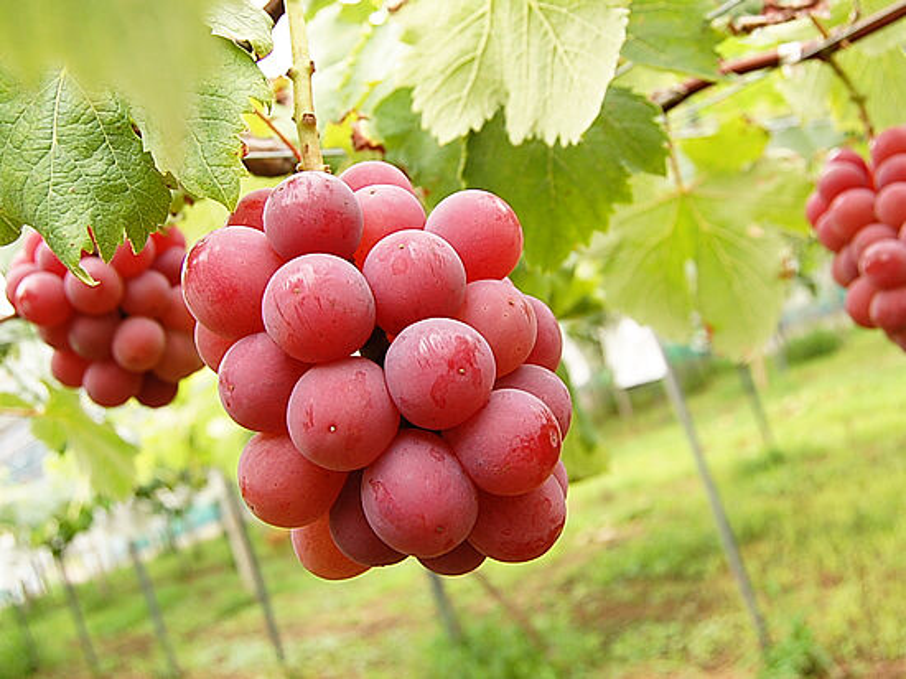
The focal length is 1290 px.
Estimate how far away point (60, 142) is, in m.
0.39
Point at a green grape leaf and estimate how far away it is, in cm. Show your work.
Pixel: (705, 254)
Endpoints: (608, 304), (807, 190)
Span in the image = √((807 - 608)² + (304 - 190)²) = 229 px
Actual span ≈ 12.8 cm
Distance = focal length · actual span / span in the image = 1290 · 12.8 / 229 = 72.1 cm
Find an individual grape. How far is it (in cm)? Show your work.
Pixel: (419, 496)
Endpoints: (397, 435), (440, 554)
Span in the image = √((440 - 397)² + (554 - 435)²) = 127 px
Actual span ≈ 3.5 cm
Distance = focal length · actual span / span in the image = 1290 · 3.5 / 127 = 35.6 cm
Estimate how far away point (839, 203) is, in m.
0.63
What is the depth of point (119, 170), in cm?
39.4
